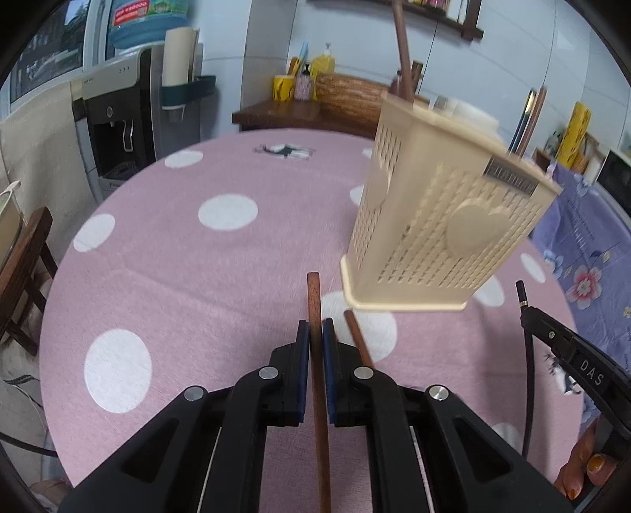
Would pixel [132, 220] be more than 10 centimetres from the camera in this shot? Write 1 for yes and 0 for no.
1
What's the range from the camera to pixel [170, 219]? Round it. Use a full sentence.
From the lens, pixel [170, 219] is about 24 centimetres away.
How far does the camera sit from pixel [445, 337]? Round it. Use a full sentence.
Pixel [445, 337] has a depth from the camera of 19 centimetres.
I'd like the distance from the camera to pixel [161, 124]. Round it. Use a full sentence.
From where the picture was taken, pixel [161, 124] is about 50 centimetres away.
